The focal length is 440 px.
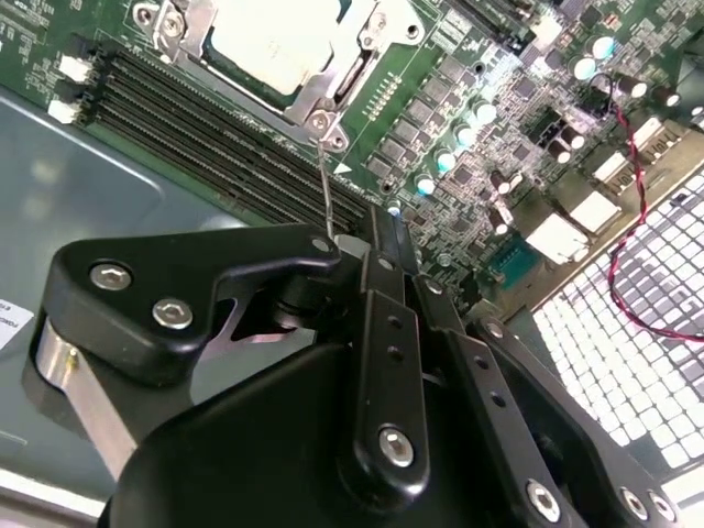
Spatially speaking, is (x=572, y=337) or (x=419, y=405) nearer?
(x=419, y=405)

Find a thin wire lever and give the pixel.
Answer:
(325, 182)

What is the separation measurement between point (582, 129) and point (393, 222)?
0.108 meters

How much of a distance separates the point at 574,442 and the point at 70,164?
0.693 ft

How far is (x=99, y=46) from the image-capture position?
0.173 meters

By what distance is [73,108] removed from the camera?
0.601 feet

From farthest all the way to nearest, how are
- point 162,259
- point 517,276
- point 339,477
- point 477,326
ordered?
1. point 517,276
2. point 477,326
3. point 162,259
4. point 339,477

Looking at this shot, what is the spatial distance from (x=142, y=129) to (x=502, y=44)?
0.161 m

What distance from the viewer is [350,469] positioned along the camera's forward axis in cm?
6.0

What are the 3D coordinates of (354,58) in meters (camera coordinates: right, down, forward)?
(0.002, -0.083, 0.178)

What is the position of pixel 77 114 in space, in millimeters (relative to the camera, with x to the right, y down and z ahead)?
(-117, -63, 185)

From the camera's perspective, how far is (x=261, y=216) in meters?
0.224

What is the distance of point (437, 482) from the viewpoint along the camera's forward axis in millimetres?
67

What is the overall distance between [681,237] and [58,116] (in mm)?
251

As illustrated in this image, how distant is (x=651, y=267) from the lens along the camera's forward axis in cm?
16.2

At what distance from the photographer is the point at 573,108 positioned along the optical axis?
0.189 meters

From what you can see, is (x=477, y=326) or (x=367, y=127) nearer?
(x=477, y=326)

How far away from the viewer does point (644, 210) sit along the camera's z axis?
0.164m
